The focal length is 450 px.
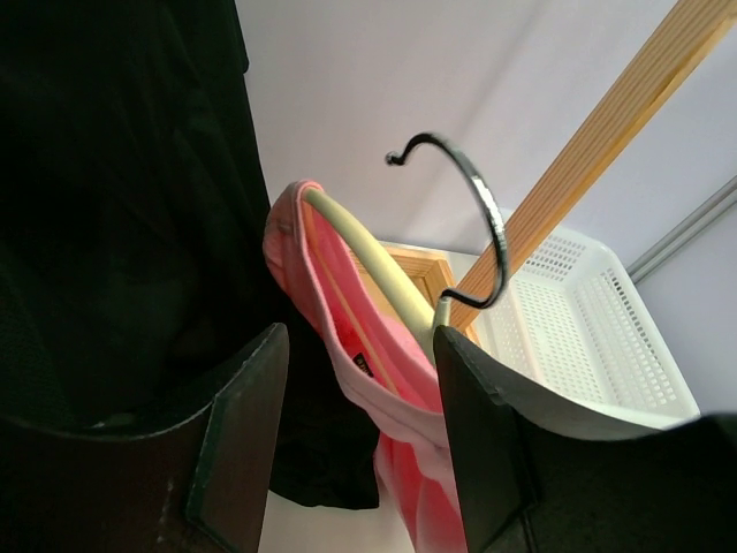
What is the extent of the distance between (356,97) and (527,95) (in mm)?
225

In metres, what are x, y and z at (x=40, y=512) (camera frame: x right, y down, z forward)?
(-0.031, 0.022, 0.041)

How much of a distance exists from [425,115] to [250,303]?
34.2 cm

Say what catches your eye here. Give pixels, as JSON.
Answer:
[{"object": "hanger", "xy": [369, 259]}]

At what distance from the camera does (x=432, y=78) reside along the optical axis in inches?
21.11

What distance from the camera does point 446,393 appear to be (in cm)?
13.6

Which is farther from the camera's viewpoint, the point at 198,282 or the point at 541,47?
the point at 541,47

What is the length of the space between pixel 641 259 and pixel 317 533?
83.4 cm

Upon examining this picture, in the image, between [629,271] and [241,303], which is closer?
[241,303]

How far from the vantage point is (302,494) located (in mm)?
425

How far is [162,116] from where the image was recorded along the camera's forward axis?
0.314 meters

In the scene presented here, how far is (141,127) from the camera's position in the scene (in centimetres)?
26.5

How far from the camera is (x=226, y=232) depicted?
377mm

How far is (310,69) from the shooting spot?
502mm

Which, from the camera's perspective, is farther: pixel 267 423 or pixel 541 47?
pixel 541 47

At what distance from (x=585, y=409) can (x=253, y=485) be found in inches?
2.94

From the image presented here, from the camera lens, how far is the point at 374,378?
8.41 inches

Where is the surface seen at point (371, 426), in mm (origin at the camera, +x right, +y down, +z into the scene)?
(1, 137, 419)
